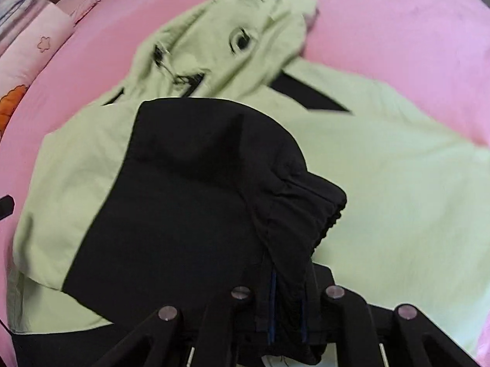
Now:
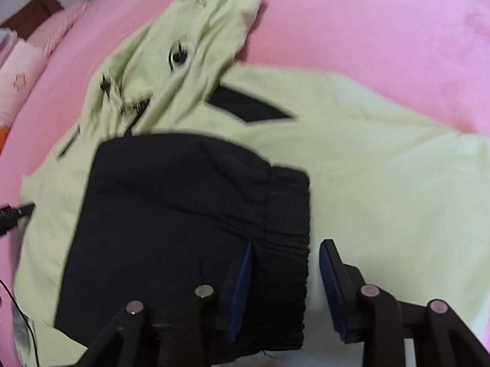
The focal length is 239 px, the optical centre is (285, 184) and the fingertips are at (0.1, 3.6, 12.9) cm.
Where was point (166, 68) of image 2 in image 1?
[225, 50]
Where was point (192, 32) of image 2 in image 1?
[255, 23]
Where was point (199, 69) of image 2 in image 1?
[263, 57]
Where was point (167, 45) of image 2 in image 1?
[226, 29]
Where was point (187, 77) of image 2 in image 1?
[251, 62]
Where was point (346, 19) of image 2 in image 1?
[388, 37]
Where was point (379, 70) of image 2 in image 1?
[415, 85]
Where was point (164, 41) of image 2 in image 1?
[222, 25]
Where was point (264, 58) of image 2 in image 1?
[322, 58]
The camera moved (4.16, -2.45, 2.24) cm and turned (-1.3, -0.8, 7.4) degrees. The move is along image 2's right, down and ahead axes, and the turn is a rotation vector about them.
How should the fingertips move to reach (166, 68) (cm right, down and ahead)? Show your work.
Match in image 1: (225, 50)
Lens distortion: too large to triangulate
Depth by eye ≈ 20.3 cm
Right of the camera ≈ -12.3 cm
Down from the camera ≈ -12.0 cm
Offset = (right, down, depth) - fingertips = (-12.3, -12.0, 20.3) - (0.1, 3.6, 12.9) = (-12.4, -15.6, 7.4) cm
Would closing now pinch that exact spot? no
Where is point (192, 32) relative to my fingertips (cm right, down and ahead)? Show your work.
Match in image 1: (255, 23)
Lens distortion: too large to triangulate
Depth by eye ≈ 19.6 cm
Right of the camera ≈ -9.6 cm
Down from the camera ≈ -15.7 cm
Offset = (right, down, depth) - fingertips = (-9.6, -15.7, 19.6) - (0.1, 3.6, 12.9) = (-9.7, -19.3, 6.7) cm
Would closing now pinch that exact spot? no
